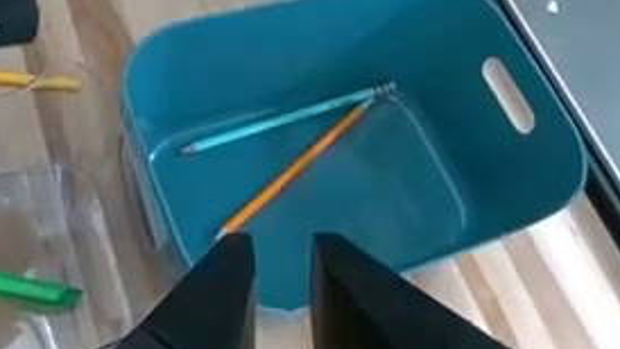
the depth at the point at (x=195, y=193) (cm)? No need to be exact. From the lens, the point at (x=195, y=193) is about 53 cm away.
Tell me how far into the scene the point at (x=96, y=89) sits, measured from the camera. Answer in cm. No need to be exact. The point at (x=96, y=89) has a depth from the camera of 54 cm.
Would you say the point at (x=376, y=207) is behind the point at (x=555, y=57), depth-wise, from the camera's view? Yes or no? No
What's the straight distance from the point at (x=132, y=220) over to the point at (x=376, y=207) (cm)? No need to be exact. The point at (x=132, y=220) and the point at (x=376, y=207) are 19 cm apart.
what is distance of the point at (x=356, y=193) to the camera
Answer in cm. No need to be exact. The point at (x=356, y=193) has a depth from the camera of 57 cm.
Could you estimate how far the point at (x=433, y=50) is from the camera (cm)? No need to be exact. By my estimate, the point at (x=433, y=50) is 57 cm from the camera.
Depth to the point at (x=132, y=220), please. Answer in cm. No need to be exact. The point at (x=132, y=220) lies at roughly 50 cm from the camera.
